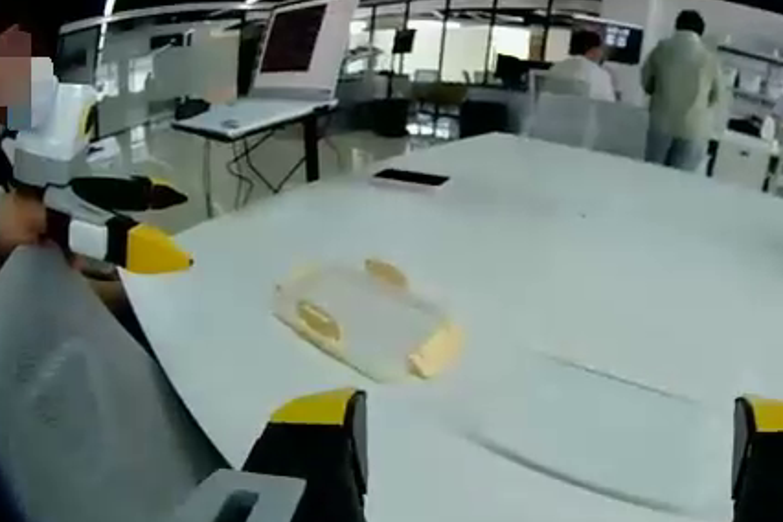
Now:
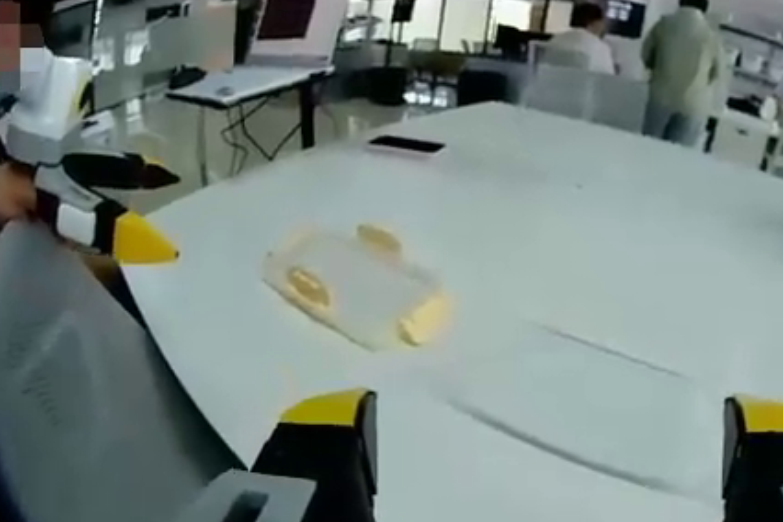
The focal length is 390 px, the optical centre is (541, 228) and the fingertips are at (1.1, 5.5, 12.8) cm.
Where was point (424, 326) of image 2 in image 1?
[433, 359]
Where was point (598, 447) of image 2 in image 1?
[605, 472]
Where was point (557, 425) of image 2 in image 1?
[566, 452]
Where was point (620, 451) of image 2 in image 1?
[627, 474]
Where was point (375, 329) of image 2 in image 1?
[385, 363]
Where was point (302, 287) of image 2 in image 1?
[312, 321]
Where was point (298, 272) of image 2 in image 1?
[308, 306]
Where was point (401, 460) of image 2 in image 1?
[411, 488]
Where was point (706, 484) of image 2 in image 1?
[714, 503]
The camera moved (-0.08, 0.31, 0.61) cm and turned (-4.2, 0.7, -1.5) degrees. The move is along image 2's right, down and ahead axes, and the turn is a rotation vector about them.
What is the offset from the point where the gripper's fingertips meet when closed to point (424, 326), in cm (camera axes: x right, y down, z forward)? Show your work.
Same point in image 1: (433, 359)
Lens distortion: small
Corrected for the turn = (433, 359) rotated by (4.2, -0.7, 1.5) degrees = (427, 325)
Shift in x = 427 − 424 = 3 px, too small to triangulate
Estimated depth ≈ 29.5 cm
Right of the camera ≈ -9.4 cm
Down from the camera ≈ 7.9 cm
From the fingertips = (right, down, depth) − fingertips = (-9.4, 7.9, 29.5) − (1.1, 5.5, 12.8) = (-10.5, 2.4, 16.7) cm
Would the fingertips close on that exact spot? no
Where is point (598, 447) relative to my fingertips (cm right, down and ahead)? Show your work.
Same point in image 1: (605, 472)
Lens distortion: too large to triangulate
Estimated depth ≈ 22.1 cm
Right of the camera ≈ 3.6 cm
Down from the camera ≈ 14.1 cm
From the fingertips = (right, down, depth) − fingertips = (3.6, 14.1, 22.1) − (1.1, 5.5, 12.8) = (2.5, 8.6, 9.3) cm
Would the fingertips close on that exact spot? no
